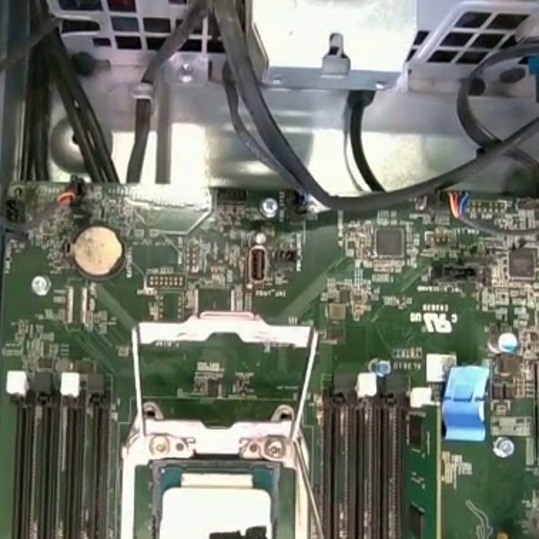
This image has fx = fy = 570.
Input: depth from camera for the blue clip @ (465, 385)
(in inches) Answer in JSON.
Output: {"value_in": 9.1}
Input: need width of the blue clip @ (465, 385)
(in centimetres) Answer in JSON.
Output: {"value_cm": 1.7}
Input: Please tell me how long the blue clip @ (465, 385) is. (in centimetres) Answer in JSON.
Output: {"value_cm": 3.0}
